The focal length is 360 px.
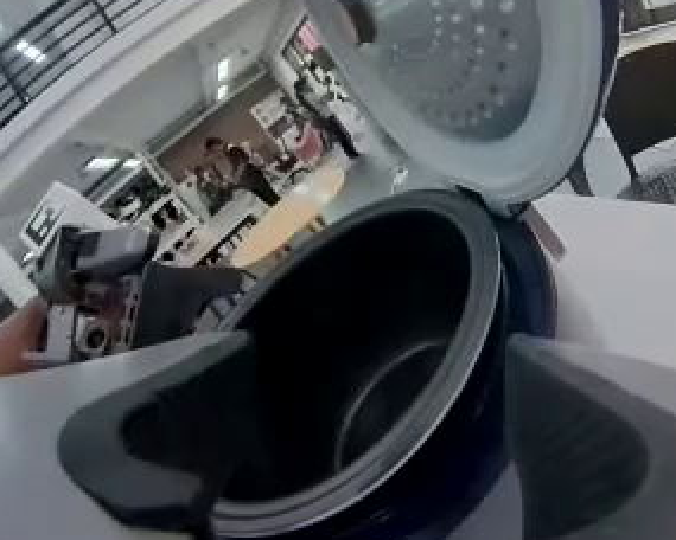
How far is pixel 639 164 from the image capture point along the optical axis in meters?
0.813

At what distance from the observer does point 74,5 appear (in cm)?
297.6

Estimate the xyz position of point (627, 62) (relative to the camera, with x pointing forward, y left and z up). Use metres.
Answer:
(0.659, -0.764, 0.501)

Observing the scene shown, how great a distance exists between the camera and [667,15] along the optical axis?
1.619m

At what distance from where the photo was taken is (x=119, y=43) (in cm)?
309.7

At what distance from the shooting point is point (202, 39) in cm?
378.2

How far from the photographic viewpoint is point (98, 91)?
3.284 metres

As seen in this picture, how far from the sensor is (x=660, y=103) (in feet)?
2.192

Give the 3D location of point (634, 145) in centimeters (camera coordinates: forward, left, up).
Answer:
(77.9, -83.8, 30.4)

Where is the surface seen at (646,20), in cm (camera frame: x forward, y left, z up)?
(178.2, -247.5, 183.8)

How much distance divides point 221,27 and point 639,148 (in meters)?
4.790

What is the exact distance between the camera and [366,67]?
26.1cm

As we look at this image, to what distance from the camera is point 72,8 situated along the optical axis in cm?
297.9
